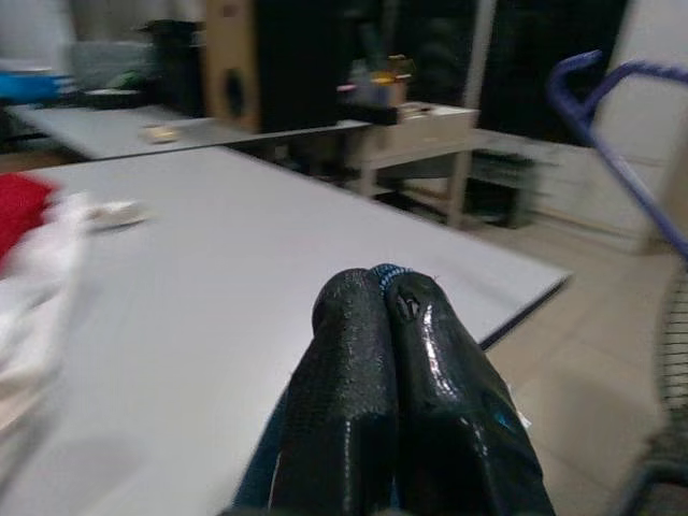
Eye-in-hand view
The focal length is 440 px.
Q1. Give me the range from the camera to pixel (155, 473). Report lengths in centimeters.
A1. Around 22.4 centimeters.

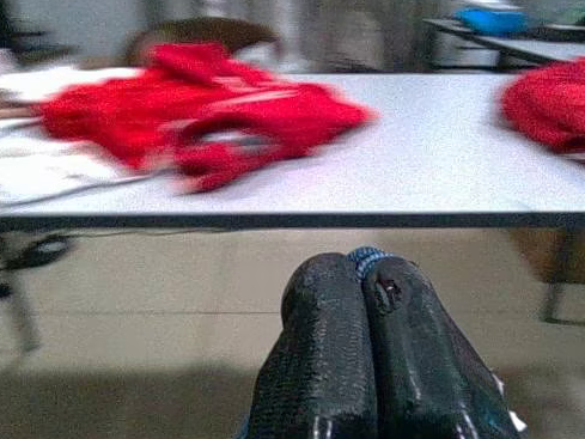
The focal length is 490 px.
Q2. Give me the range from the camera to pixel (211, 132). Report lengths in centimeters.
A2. Around 50.1 centimeters.

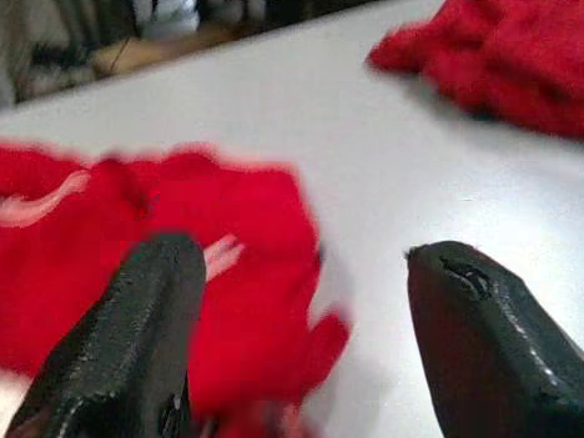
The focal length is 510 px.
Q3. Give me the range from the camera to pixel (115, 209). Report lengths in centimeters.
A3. Around 28.4 centimeters.

